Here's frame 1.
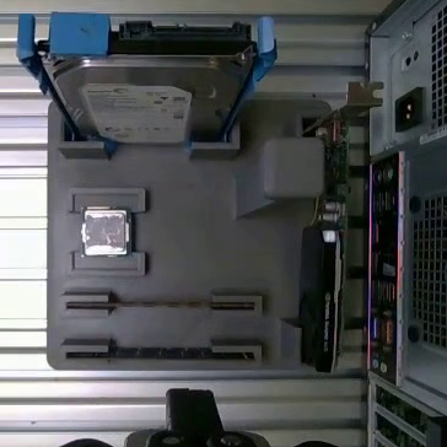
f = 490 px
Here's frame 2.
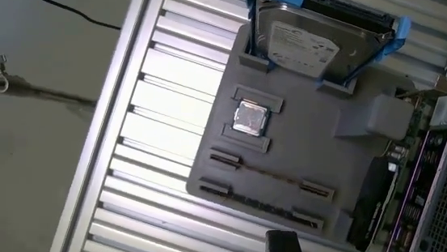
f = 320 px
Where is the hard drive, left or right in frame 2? Right
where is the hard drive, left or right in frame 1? Left
